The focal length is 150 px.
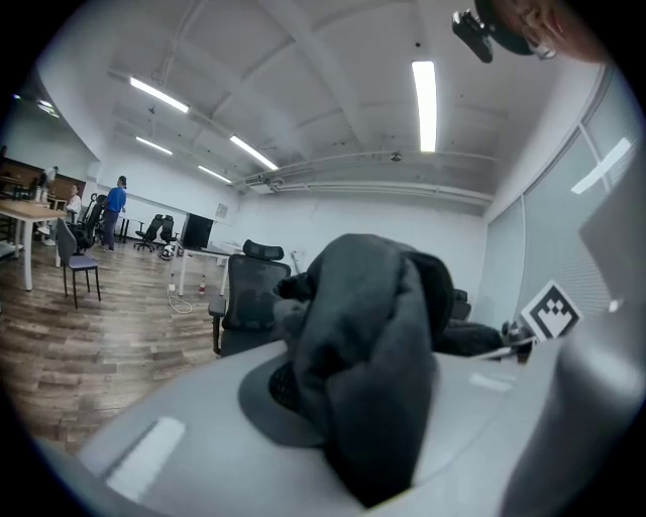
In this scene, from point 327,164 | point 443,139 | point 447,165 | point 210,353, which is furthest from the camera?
point 327,164

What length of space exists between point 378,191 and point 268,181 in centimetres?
335.8

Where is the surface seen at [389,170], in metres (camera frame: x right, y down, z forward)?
(1.392, -1.928, 3.008)

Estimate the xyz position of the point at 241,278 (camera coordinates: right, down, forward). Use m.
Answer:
(-0.656, 0.171, 1.080)

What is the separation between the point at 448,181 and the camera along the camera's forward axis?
7.583ft

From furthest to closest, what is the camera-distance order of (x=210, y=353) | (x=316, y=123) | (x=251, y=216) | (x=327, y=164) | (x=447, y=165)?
(x=251, y=216) > (x=327, y=164) > (x=316, y=123) > (x=447, y=165) > (x=210, y=353)

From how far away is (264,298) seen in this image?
45.02 inches

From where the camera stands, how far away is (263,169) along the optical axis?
4.28m

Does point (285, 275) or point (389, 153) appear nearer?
point (285, 275)

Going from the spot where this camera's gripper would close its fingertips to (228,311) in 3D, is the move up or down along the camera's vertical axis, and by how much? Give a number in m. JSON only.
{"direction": "down", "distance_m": 0.344}

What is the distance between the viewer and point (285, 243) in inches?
169.46

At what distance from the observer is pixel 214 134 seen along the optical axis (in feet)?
9.20

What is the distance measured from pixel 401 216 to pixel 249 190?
5.83 metres

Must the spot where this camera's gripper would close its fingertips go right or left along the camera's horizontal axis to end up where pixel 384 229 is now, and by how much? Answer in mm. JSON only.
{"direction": "right", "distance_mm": 1202}

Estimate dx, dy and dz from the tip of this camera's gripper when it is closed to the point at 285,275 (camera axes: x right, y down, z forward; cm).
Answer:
(-37.6, 11.5, 120.1)

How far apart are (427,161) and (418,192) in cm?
69.2

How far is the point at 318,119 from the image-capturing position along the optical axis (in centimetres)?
247.8

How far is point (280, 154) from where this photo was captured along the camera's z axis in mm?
3727

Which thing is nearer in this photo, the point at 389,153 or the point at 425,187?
the point at 425,187

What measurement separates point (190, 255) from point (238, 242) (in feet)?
6.05

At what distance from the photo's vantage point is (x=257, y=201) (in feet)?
17.56

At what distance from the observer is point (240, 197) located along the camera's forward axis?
586.9 cm

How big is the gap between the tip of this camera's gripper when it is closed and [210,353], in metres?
1.65

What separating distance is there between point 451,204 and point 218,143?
6.03 m

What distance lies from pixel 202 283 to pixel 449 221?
15.323 ft

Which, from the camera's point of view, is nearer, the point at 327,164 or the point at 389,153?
the point at 389,153

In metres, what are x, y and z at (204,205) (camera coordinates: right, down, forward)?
(-4.592, -1.903, 4.658)
